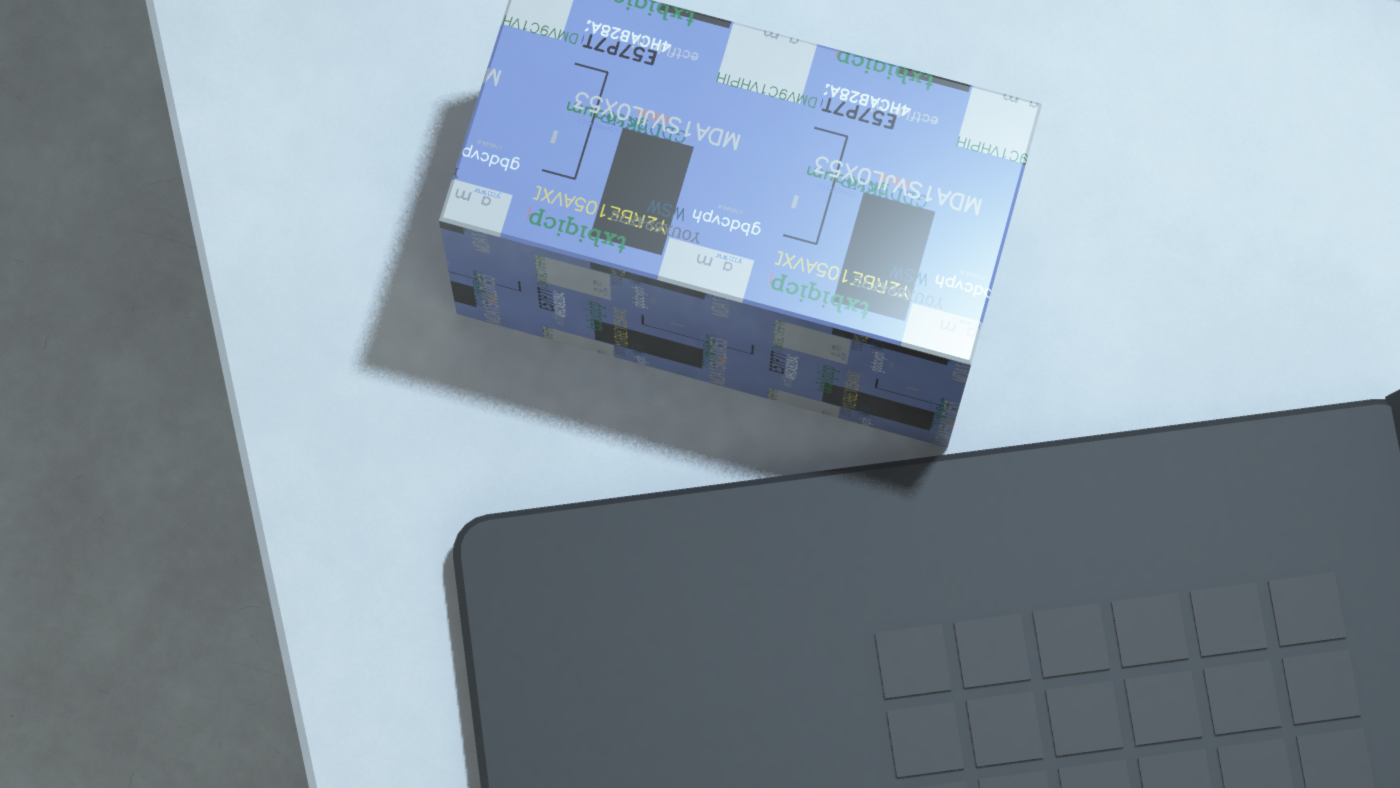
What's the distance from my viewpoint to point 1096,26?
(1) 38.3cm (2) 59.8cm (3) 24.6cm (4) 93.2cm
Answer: (4) 93.2cm
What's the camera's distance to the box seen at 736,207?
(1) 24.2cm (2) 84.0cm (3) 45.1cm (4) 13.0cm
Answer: (2) 84.0cm
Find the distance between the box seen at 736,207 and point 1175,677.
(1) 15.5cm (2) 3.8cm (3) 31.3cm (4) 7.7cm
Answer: (1) 15.5cm
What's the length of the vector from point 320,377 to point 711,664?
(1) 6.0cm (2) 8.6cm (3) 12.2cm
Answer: (3) 12.2cm
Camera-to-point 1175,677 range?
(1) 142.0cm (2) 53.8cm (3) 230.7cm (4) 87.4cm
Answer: (4) 87.4cm
